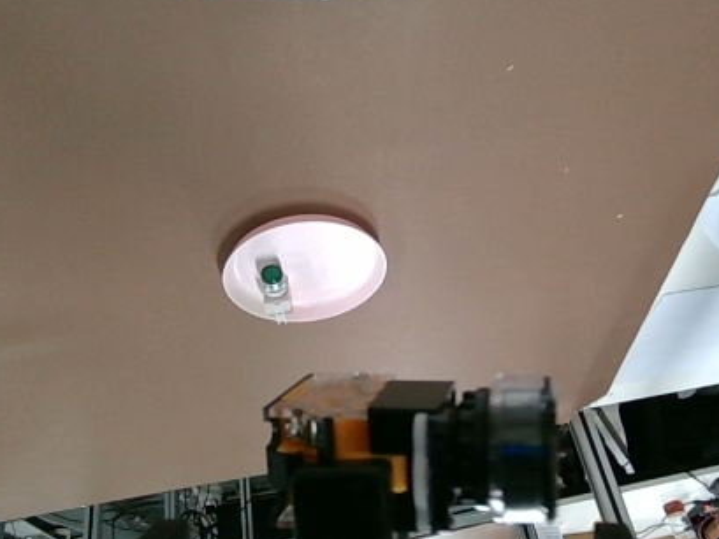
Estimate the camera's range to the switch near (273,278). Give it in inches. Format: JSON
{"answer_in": 30.6}
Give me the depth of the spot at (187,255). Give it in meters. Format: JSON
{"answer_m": 0.750}
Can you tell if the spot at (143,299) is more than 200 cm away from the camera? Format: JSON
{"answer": false}
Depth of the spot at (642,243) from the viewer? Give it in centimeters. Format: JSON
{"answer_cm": 85.0}
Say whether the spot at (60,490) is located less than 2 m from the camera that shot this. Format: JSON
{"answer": true}
